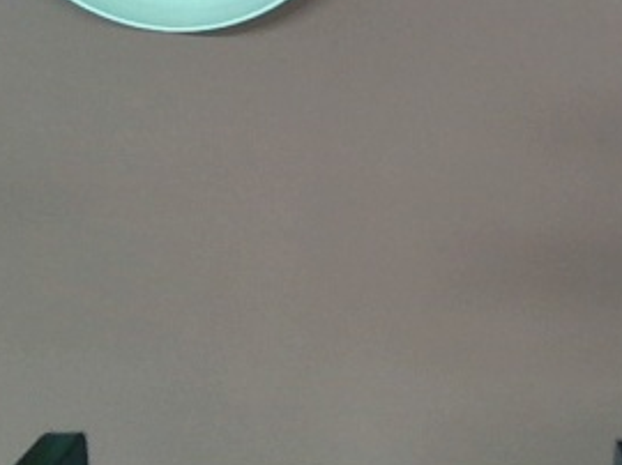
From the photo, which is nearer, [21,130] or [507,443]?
[21,130]

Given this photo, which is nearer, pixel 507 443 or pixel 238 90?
pixel 238 90

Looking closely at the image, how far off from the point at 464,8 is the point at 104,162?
248 millimetres

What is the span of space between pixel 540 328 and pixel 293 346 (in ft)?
0.55

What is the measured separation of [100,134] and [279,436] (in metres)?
0.24

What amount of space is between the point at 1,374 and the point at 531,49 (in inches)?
16.54

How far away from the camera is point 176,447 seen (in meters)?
0.66

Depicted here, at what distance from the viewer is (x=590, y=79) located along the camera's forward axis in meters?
0.53

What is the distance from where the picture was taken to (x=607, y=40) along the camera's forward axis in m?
0.52

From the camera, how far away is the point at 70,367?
64.5 cm

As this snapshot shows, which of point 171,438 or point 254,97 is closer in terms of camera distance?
point 254,97

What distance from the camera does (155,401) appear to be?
649 mm

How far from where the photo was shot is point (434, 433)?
637mm

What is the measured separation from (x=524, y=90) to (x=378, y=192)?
0.11 m

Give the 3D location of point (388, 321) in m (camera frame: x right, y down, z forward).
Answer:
(0.053, 0.058, 0.608)

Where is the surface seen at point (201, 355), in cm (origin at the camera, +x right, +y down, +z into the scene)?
(-7.2, 8.2, 63.2)

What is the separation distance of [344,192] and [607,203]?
17.0 cm

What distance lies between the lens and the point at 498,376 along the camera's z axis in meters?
0.62

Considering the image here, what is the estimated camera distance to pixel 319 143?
1.856 ft

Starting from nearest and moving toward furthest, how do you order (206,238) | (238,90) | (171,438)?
(238,90), (206,238), (171,438)

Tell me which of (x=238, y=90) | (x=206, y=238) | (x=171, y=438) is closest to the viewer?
(x=238, y=90)

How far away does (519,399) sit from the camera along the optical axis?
24.43 inches

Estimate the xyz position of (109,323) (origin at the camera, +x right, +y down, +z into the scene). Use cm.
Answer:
(-13.3, 5.9, 62.9)
